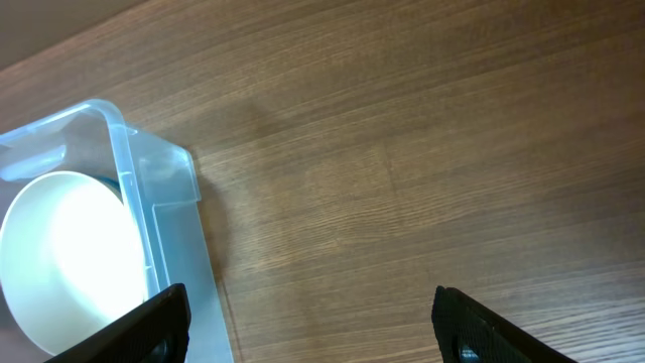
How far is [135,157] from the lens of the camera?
0.282 m

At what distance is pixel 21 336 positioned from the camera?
1.219 ft

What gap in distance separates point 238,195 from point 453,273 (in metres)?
0.254

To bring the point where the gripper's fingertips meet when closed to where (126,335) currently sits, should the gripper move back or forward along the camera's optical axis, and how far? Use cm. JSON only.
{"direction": "back", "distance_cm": 3.1}

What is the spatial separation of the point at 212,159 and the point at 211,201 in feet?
0.166

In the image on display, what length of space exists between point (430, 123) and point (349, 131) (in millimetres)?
88

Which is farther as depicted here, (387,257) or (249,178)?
(249,178)

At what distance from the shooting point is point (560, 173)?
1.064ft

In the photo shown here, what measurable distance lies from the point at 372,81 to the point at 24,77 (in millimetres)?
496

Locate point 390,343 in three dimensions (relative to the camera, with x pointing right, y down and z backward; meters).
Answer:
(0.076, 0.174, -0.347)

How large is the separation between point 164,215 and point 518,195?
35.1 centimetres

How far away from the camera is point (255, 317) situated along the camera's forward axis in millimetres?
378

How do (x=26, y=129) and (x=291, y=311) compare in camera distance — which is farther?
(x=291, y=311)

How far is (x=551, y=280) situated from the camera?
12.63 inches

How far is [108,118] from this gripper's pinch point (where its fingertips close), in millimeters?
267

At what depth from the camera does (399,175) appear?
355mm

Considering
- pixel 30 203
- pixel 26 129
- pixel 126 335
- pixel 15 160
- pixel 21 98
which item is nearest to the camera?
pixel 126 335

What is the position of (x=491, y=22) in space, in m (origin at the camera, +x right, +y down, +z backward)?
(0.183, -0.168, -0.346)

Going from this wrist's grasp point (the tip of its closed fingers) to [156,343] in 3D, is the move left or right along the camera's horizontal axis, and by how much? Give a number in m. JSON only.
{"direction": "left", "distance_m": 0.038}

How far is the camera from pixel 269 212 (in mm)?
382

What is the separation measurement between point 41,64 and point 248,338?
0.477 meters

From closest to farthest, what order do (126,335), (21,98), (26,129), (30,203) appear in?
(126,335)
(26,129)
(30,203)
(21,98)

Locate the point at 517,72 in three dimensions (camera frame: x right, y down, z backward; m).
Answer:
(0.206, -0.113, -0.338)

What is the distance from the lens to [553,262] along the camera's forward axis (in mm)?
321

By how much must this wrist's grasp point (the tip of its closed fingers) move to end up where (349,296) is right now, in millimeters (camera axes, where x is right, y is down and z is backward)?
(33, 93, -264)

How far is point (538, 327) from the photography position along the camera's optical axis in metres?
0.321

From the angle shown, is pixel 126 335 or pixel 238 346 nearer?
pixel 126 335
